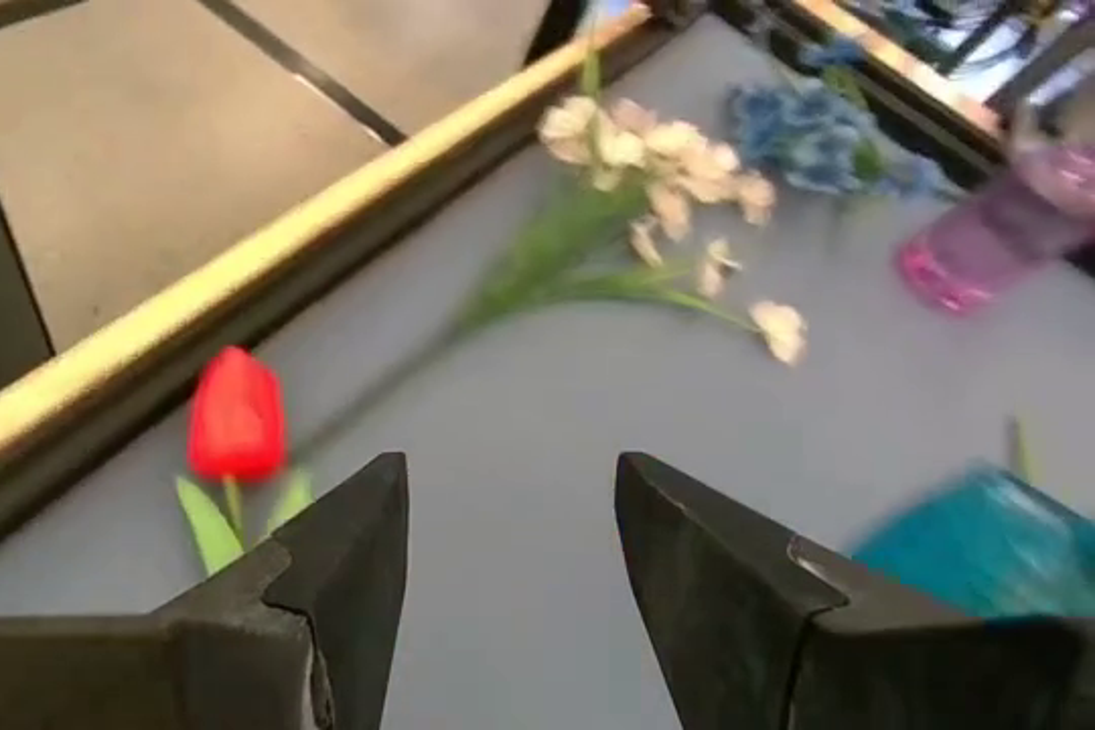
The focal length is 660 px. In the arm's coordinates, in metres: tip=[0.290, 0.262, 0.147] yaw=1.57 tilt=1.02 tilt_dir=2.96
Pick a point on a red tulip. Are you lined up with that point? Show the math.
Red tulip: pixel (236, 426)
Where the gripper would land if lowered straight down: (360, 679)
Error right in the image ≈ -0.056 m
Error up in the image ≈ 0.071 m
Image right, in the arm's axes = (cos(yaw), sin(yaw)) = (cos(1.57), sin(1.57)) = (0.001, 1.000)
Image up, in the arm's axes = (-sin(yaw), cos(yaw)) = (-1.000, 0.001)
Move = error right × image right + error up × image up = -0.056 × (0.001, 1.000) + 0.071 × (-1.000, 0.001) = (-0.071, -0.056) m
Target = tip + move = (0.290, 0.262) + (-0.071, -0.056) = (0.219, 0.206) m
Distance to move = √((-0.071)² + (-0.056)²) = 0.090 m
Lined up (within 0.02 m)? 0.090 ≥ 0.02, so no
